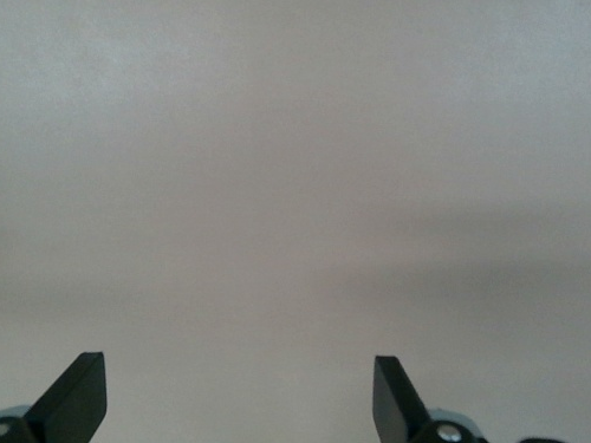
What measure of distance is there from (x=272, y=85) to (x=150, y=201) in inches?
8.33

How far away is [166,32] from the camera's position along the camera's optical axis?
53.0 cm

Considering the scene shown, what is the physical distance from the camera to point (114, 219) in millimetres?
580

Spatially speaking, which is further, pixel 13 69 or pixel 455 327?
pixel 455 327

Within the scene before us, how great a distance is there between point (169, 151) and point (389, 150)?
10.75 inches

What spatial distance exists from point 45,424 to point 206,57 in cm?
49.4

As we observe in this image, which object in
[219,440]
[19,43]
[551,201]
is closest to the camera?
[19,43]

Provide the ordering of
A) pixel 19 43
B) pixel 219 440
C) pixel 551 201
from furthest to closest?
1. pixel 219 440
2. pixel 551 201
3. pixel 19 43

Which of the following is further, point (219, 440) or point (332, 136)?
point (219, 440)

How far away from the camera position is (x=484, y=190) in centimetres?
58.1

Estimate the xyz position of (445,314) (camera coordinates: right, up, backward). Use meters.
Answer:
(0.197, -0.123, -0.617)

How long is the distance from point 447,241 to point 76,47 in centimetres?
52.1

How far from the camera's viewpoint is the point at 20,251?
58.8cm

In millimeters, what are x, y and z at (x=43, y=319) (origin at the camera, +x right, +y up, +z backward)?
(-343, -134, -610)

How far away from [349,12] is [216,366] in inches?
19.18

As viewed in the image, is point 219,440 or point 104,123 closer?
point 104,123

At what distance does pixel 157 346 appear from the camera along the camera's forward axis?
0.622 m

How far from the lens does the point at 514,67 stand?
547 millimetres

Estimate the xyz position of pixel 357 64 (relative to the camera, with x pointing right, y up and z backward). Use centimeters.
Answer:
(7.4, 18.8, -54.3)

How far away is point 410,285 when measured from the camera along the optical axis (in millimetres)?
607

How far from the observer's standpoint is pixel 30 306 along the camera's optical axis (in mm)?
606

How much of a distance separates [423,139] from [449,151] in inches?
1.41

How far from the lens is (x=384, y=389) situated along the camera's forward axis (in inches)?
5.37
